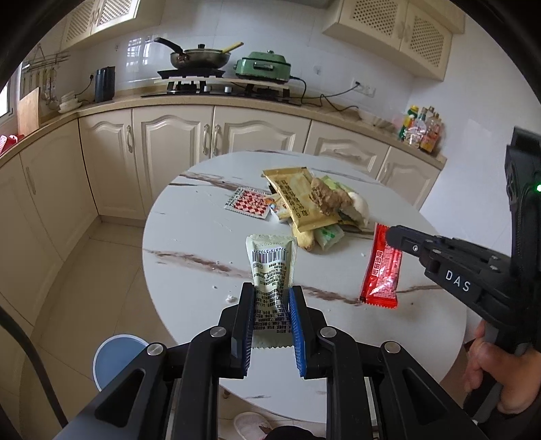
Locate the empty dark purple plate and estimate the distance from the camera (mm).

No empty dark purple plate in view, so I can't say.

